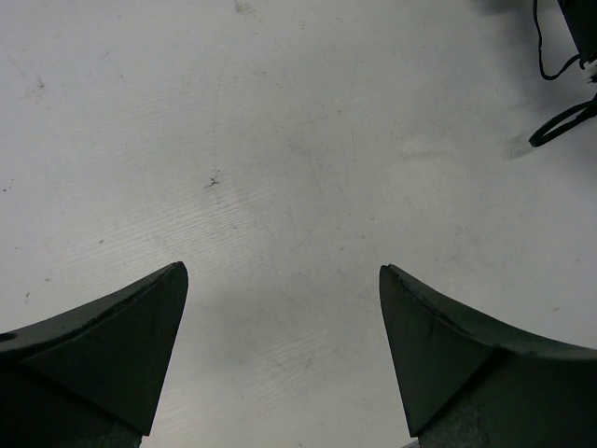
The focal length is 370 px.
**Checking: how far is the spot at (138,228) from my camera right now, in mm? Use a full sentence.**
The spot at (138,228) is at a depth of 315 mm.

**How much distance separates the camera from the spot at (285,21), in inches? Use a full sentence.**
The distance between the lens and the spot at (285,21) is 13.8 in.

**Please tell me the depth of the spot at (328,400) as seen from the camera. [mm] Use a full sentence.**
The depth of the spot at (328,400) is 328 mm.

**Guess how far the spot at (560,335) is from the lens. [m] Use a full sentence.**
The spot at (560,335) sits 0.368 m from the camera.

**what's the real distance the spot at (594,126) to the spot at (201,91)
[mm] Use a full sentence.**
The distance separating the spot at (594,126) and the spot at (201,91) is roughly 416 mm.

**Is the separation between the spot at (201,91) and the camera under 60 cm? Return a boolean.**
true

